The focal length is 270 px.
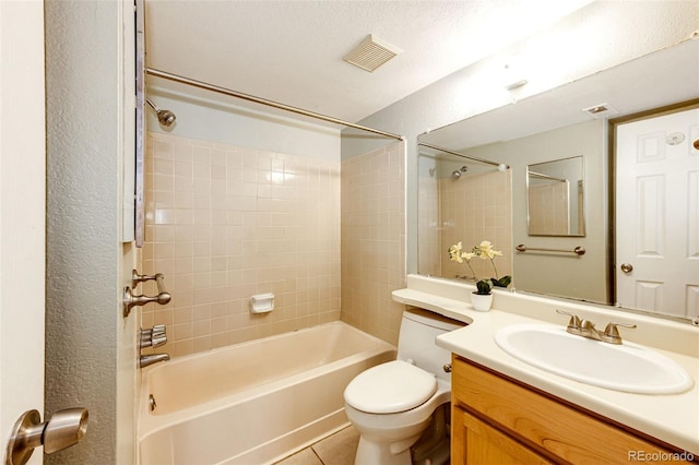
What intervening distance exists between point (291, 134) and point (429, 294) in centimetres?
166

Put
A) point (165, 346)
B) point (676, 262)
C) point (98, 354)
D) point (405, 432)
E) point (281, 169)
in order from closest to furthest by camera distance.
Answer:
point (98, 354) < point (676, 262) < point (405, 432) < point (165, 346) < point (281, 169)

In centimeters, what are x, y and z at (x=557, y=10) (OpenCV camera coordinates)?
(88, -94, 115)

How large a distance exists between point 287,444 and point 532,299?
4.94ft

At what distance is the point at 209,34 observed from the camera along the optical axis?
1.33 m

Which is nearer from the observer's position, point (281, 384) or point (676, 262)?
point (676, 262)

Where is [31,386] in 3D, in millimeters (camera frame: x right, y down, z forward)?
(-363, 176, 312)

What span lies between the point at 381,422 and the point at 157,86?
2287 millimetres

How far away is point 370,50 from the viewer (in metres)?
1.42

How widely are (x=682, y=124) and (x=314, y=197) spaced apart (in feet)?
6.80

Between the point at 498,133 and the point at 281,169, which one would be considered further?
the point at 281,169

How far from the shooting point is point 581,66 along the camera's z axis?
1.15 meters

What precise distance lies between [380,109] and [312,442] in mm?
2309

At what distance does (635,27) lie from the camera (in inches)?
40.2

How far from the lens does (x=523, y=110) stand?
4.43 feet

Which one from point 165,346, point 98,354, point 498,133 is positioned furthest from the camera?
point 165,346

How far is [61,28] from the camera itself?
0.42 m

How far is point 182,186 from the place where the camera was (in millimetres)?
1866

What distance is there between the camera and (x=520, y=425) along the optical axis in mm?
806

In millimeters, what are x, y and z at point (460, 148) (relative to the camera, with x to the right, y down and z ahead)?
(667, -503, 1648)

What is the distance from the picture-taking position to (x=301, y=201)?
2.35 m

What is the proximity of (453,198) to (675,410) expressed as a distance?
1262 millimetres

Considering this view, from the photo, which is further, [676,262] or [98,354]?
[676,262]
